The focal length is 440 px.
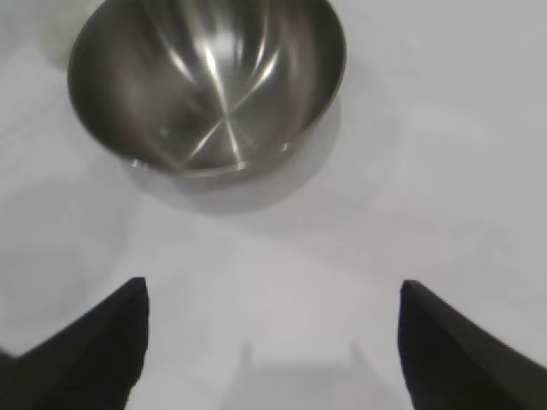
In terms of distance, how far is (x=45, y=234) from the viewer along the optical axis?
37.1cm

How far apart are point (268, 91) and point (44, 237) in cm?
23.2

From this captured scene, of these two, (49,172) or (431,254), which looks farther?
(49,172)

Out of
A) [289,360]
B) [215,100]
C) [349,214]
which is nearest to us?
[289,360]

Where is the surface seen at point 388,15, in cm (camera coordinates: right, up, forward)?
(11.5, 18.5, 45.5)

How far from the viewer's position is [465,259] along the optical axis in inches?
13.11

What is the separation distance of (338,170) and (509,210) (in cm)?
13.7

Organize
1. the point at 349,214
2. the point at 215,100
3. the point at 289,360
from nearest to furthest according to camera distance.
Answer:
the point at 289,360 < the point at 349,214 < the point at 215,100

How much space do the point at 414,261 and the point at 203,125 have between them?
217mm

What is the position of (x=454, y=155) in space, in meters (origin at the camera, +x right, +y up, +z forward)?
(0.150, 0.034, 0.373)

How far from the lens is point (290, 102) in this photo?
15.52 inches

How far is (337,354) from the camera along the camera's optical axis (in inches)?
12.23

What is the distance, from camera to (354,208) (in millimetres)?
359

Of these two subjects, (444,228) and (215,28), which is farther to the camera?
(215,28)

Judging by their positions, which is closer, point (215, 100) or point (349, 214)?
point (349, 214)

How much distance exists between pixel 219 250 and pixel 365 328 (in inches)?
4.98

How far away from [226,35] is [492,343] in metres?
0.384

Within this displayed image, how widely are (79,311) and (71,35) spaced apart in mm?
301

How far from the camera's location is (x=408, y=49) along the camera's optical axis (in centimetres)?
43.1

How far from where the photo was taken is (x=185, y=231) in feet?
1.187

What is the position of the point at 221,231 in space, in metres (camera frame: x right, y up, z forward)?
(-0.045, -0.030, 0.359)

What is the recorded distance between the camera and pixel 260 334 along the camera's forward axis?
32.1 cm

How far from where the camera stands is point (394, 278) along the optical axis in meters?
0.331
